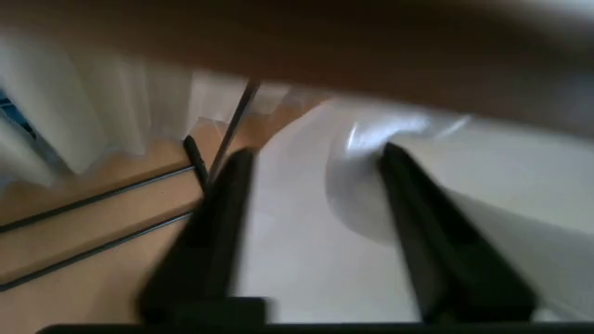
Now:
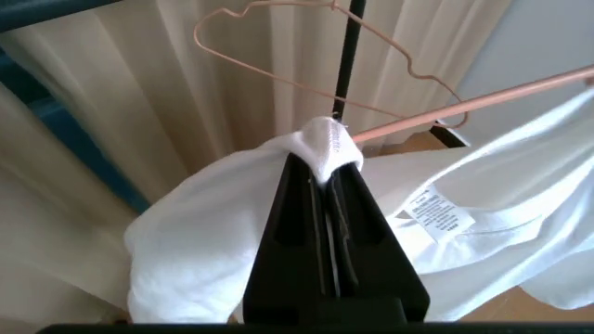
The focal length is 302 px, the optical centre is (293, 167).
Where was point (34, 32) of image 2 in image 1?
out of view
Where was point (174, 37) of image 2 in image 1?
out of view
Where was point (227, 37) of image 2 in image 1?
out of view
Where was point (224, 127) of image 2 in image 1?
out of view
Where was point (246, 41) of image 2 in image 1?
out of view
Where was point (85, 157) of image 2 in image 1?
out of view
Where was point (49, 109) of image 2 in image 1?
out of view
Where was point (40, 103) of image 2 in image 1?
out of view
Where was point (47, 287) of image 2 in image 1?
out of view
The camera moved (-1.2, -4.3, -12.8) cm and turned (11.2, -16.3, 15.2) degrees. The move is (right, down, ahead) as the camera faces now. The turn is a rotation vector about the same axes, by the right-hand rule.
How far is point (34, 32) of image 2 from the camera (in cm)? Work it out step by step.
In image 1: out of view, so can't triangulate
Depth ~ 36.2 cm
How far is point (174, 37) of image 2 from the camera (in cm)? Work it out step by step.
In image 1: out of view, so can't triangulate
Depth ~ 50.2 cm
